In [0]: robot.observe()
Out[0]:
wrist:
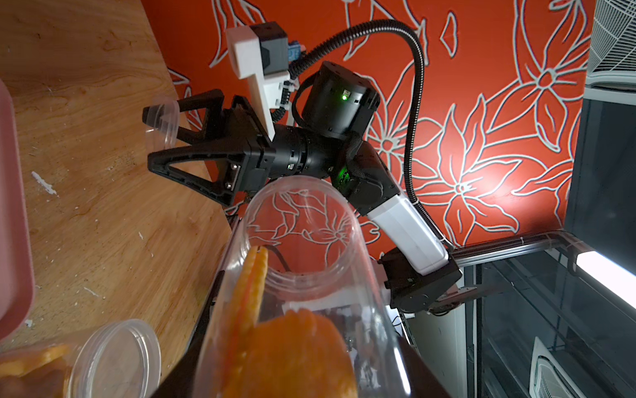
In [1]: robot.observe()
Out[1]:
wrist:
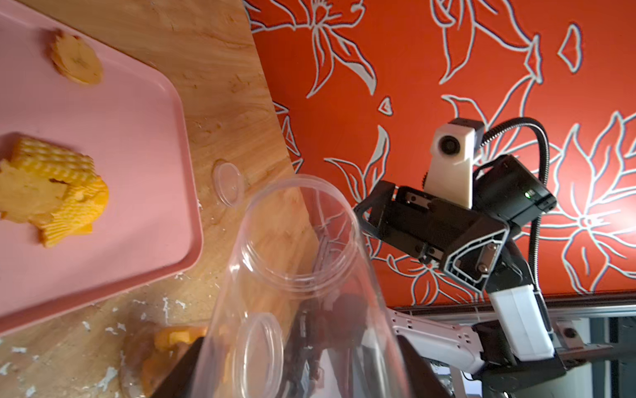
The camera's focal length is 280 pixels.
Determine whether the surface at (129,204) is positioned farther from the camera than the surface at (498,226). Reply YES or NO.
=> NO
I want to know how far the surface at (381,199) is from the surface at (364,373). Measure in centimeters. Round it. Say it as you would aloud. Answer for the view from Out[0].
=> Twenty-eight centimetres
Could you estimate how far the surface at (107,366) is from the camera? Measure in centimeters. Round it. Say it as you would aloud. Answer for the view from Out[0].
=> Sixteen centimetres
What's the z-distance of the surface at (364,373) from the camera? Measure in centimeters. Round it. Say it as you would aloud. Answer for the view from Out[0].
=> Eight centimetres
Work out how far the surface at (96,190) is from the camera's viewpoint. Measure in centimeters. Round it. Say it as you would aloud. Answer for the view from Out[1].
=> Twenty-two centimetres
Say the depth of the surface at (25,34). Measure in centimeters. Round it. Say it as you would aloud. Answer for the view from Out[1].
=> Twenty centimetres
